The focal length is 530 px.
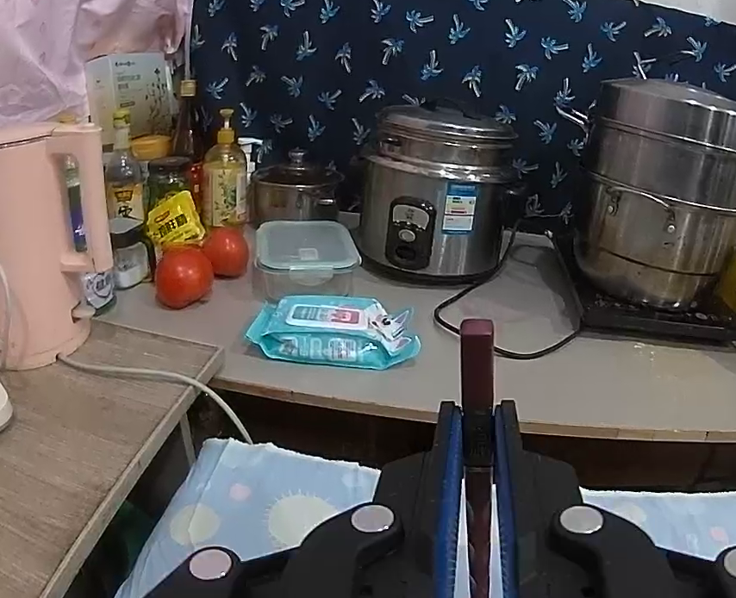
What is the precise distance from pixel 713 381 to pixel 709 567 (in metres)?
0.690

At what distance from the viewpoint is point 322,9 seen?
95.5cm

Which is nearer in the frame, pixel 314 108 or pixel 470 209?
pixel 470 209

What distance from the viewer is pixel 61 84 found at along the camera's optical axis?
72.9 centimetres

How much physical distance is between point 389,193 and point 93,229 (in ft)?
1.457

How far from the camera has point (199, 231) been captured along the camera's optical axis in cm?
86.0

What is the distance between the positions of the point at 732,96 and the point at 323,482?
3.435 feet

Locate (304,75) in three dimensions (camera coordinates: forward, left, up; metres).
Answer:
(1.032, 0.146, 0.458)

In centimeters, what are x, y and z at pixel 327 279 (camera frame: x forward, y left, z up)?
(72.6, 5.5, 2.6)

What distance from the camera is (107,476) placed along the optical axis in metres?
0.390

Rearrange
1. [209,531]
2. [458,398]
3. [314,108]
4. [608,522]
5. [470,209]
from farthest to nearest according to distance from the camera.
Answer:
[314,108] > [470,209] > [458,398] > [209,531] > [608,522]

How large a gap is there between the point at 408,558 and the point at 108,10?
101.5cm

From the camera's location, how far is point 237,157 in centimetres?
94.1

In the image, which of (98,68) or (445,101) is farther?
(445,101)

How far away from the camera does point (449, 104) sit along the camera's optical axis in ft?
3.232

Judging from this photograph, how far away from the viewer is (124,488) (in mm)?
391

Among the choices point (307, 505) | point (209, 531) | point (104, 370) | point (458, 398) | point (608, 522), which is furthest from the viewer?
point (458, 398)

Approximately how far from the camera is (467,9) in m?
0.894

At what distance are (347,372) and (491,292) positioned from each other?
332 millimetres

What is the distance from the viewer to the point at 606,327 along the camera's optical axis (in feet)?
2.351

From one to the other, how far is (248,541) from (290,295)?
0.385 meters

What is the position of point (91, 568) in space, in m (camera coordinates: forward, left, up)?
(0.360, 0.243, -0.221)

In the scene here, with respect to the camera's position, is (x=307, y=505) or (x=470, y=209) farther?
(x=470, y=209)
